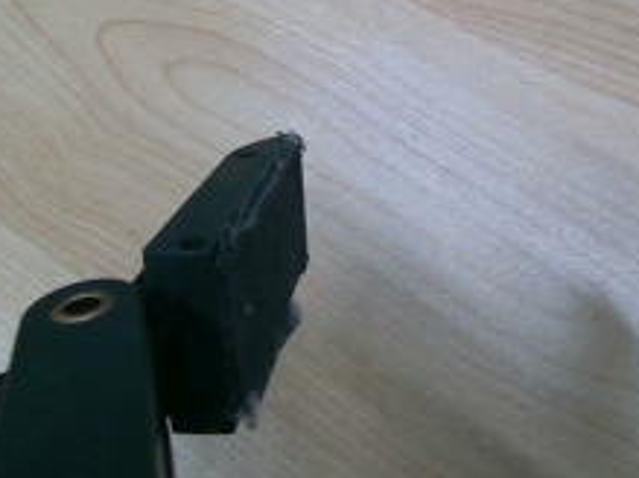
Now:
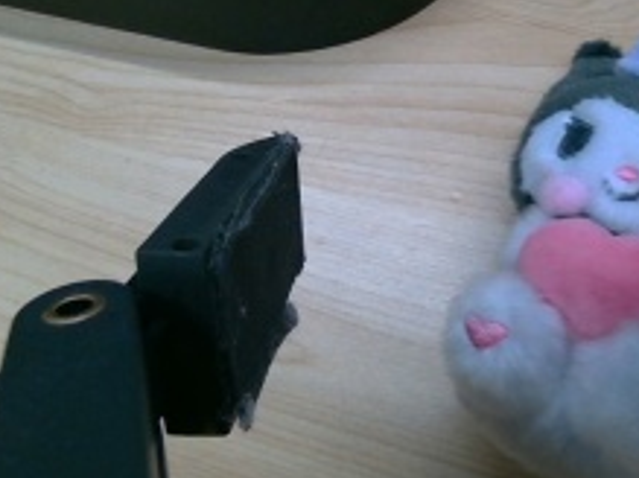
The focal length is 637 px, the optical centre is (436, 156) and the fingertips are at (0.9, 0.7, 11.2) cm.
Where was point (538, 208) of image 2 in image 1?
out of view
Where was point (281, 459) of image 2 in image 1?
out of view
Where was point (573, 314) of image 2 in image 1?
out of view
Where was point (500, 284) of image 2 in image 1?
out of view
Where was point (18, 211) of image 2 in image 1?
[377, 114]
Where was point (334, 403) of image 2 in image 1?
out of view
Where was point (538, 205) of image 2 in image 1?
out of view
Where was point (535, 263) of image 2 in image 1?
out of view
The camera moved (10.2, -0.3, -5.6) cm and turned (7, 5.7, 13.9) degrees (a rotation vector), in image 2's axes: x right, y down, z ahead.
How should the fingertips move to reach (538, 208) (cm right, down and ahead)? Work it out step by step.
In image 1: out of view, so can't triangulate
Depth by eye ≈ 14.1 cm
Right of the camera = (x − centre x) × depth ÷ focal length = (538 − 436) × 14.1 ÷ 637 = 2.3 cm
Down from the camera = (y − centre y) × depth ÷ focal length = (208 − 156) × 14.1 ÷ 637 = 1.2 cm
Offset = (right, down, depth) − fingertips = (2.3, 1.2, 14.1) − (0.9, 0.7, 11.2) = (1.4, 0.5, 2.9) cm
Would the fingertips close on that exact spot? no
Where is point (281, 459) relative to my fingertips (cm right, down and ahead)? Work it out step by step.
In image 1: out of view, so can't triangulate
Depth by eye ≈ 14.6 cm
Right of the camera = (x − centre x) × depth ÷ focal length = (281 − 436) × 14.6 ÷ 637 = -3.6 cm
Down from the camera = (y − centre y) × depth ÷ focal length = (459 − 156) × 14.6 ÷ 637 = 6.9 cm
Offset = (right, down, depth) − fingertips = (-3.6, 6.9, 14.6) − (0.9, 0.7, 11.2) = (-4.5, 6.2, 3.4) cm
Would the fingertips close on that exact spot? no
